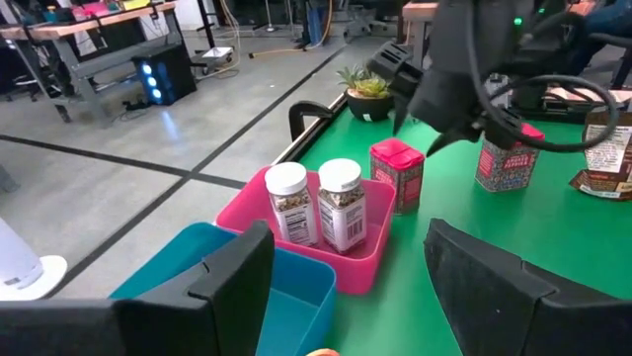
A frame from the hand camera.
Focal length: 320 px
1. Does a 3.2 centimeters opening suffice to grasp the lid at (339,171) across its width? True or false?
False.
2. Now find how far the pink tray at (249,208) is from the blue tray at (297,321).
16 centimeters.
